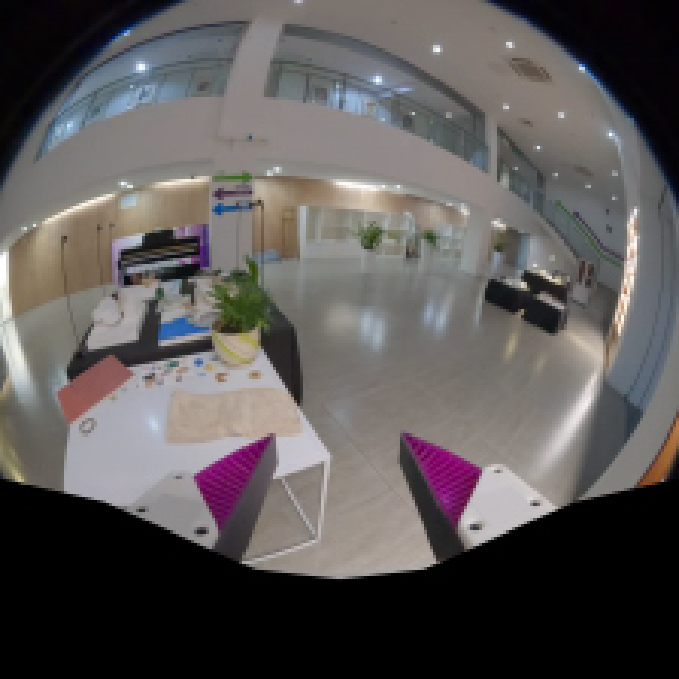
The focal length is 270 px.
**Tell me the distance between the camera and the patterned beige towel at [231, 410].
(A) 4.1 feet (B) 1.2 feet (C) 2.2 feet**
C

**Tell me how far it is between the glossy pale floor at [395, 380] and the patterned beige towel at [231, 410].
(A) 6.1 feet (B) 2.9 feet**
A

**Tell me which of the spot at [207, 207] and the glossy pale floor at [395, 380] is more distant from the lens.
(A) the glossy pale floor at [395, 380] (B) the spot at [207, 207]**
B

**Find the distance between the spot at [198, 207] and the camera.
(A) 9.1 feet (B) 25.4 feet (C) 15.2 feet**
C

**which one is more distant the spot at [177, 268] or the potted plant at [237, 307]
(A) the potted plant at [237, 307] (B) the spot at [177, 268]**
B

**Measure the straight-line distance from the potted plant at [237, 307] to the spot at [319, 313].
(A) 15.4 feet (B) 8.9 feet**
B

